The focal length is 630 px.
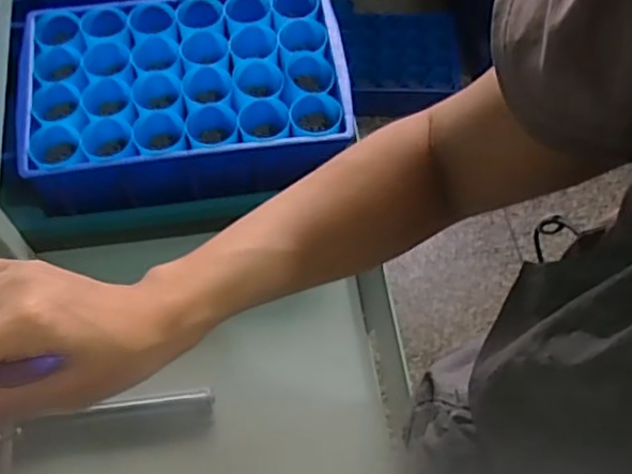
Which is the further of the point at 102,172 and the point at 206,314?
the point at 102,172

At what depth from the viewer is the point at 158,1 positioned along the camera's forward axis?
0.888 m

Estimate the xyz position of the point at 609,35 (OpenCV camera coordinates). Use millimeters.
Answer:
(101, -68, 241)

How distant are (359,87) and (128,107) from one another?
85.6 cm

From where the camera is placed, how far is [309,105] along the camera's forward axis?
0.813 m

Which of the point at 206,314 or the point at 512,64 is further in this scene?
the point at 206,314

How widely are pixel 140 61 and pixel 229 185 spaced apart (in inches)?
7.78

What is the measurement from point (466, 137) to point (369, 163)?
0.060 metres

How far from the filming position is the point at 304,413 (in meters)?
0.761

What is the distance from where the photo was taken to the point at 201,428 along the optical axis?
2.391ft

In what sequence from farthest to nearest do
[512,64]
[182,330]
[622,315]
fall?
[182,330], [512,64], [622,315]

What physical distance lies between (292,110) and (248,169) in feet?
0.295

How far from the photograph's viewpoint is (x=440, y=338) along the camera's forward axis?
142.4 centimetres

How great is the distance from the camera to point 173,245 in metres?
0.879

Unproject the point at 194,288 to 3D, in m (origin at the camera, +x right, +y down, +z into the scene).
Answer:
(-0.068, 0.029, 0.340)

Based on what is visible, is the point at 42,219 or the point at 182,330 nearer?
the point at 182,330

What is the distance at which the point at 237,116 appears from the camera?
31.41 inches

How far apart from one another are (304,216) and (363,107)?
50.98 inches

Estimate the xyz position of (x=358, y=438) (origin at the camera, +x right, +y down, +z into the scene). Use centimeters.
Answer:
(5.0, 24.9, 75.1)

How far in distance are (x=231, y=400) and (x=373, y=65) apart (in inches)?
40.59

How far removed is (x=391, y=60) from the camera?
61.67 inches

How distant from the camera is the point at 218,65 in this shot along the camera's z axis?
32.61 inches

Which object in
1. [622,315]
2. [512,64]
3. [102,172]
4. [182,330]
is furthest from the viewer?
[102,172]
